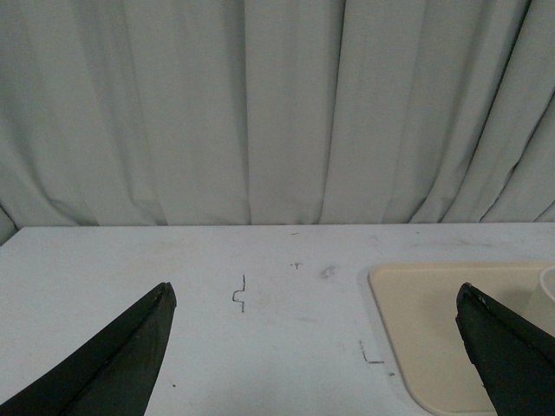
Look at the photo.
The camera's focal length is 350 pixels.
From where this photo was taken, how far away is pixel (x=396, y=232)?
About 59.7 centimeters.
From where this photo was taken, how far away is pixel (x=439, y=123)?
About 50.9 centimeters.
From where this photo was taken, how far away is pixel (x=308, y=53)?
About 42.8 centimeters.
From where this photo was taken, how far away is pixel (x=126, y=273)?
About 49.9 centimeters.
